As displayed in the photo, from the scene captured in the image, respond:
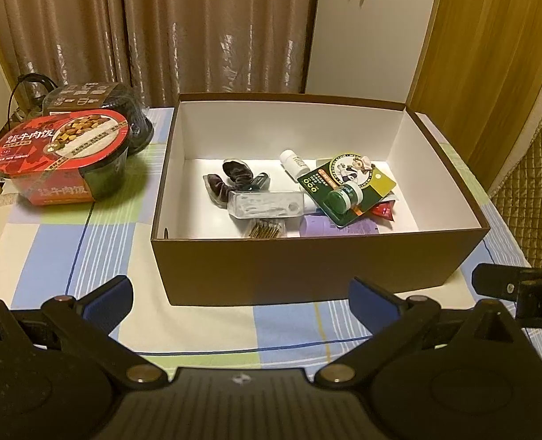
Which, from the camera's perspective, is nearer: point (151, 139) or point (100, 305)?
point (100, 305)

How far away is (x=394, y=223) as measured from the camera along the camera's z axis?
44.3 centimetres

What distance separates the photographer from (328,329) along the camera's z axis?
1.090ft

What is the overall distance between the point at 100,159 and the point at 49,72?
1257mm

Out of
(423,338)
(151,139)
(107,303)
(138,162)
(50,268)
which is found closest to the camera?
(423,338)

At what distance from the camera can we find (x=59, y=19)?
966 millimetres

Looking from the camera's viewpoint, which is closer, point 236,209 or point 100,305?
point 100,305

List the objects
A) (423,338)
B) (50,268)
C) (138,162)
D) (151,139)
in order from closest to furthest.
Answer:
(423,338) → (50,268) → (138,162) → (151,139)

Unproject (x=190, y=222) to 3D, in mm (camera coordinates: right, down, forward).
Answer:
(-101, 3, 405)

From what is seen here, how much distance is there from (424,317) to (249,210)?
30.1cm

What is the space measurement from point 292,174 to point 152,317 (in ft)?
0.89

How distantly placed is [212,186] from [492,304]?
36.3cm

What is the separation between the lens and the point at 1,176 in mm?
305

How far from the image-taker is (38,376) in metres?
0.05

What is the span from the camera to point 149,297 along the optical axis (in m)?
0.33

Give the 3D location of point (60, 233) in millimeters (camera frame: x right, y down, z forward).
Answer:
(-270, 22, 363)

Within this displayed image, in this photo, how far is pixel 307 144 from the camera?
47.9 cm

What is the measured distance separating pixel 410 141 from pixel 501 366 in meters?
0.44

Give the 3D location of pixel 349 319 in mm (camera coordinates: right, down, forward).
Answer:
(86, 108, 342)

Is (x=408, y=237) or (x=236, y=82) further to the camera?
(x=236, y=82)

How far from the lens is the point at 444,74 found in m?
0.62

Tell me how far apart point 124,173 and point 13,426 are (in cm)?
45.9

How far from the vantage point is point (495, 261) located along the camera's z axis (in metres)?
0.41
